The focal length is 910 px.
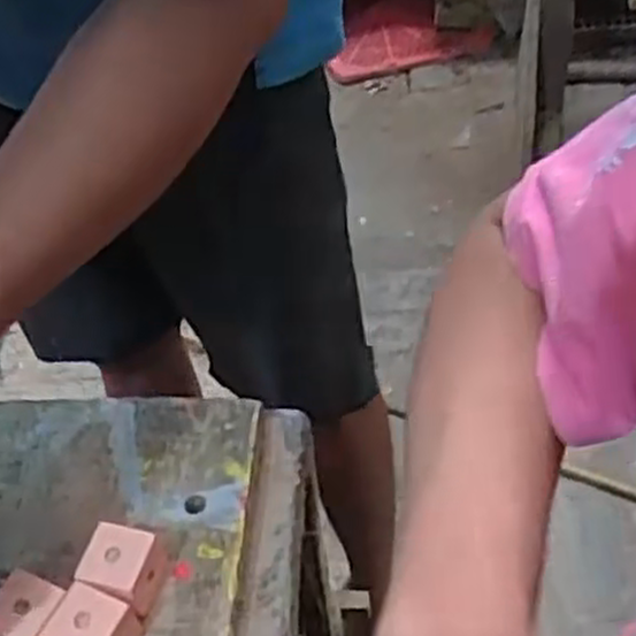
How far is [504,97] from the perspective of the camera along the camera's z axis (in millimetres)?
1878

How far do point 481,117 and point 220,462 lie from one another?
1.499 meters

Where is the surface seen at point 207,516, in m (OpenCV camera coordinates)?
(-0.059, 0.106, 0.478)

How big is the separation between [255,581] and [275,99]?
1.020 feet

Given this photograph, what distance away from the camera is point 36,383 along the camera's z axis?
828 mm

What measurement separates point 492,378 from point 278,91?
0.999 ft

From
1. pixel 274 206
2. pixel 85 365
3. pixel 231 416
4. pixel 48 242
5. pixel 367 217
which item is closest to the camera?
pixel 48 242

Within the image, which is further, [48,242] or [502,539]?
[48,242]

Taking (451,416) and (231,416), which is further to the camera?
(231,416)

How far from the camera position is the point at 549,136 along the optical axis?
6.108 feet

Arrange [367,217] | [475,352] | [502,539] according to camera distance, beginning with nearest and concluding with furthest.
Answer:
[502,539] < [475,352] < [367,217]

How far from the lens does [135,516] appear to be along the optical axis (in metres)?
0.483

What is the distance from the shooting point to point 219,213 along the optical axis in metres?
0.666

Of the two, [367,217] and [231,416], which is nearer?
[231,416]

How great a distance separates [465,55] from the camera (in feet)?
6.719

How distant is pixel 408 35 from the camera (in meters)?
2.109

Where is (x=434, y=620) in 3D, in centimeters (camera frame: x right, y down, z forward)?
(3.6, 9.4, 28.1)

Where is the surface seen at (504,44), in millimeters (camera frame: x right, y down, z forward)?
(418, -614, 2072)

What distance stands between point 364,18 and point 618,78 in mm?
572

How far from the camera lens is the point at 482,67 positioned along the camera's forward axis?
79.91 inches

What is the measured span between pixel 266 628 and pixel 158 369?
0.505m

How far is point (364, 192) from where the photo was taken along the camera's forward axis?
5.454 feet

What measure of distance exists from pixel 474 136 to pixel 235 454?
1.424 m
